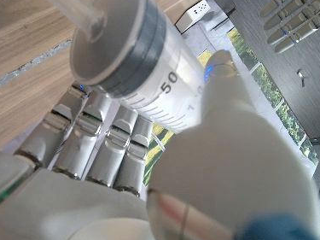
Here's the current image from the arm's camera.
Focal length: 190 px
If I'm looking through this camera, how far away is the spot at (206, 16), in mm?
~867 millimeters

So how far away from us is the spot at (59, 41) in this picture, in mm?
~256 millimeters

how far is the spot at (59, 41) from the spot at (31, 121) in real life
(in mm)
~254 millimeters

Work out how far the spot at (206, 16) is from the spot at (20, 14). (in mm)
~819 millimeters

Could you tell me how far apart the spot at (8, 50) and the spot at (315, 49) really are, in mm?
~1919 millimeters

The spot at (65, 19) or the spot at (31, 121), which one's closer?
the spot at (65, 19)

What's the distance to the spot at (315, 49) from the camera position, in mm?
~1616 millimeters

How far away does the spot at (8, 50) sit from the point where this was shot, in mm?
~190 millimeters

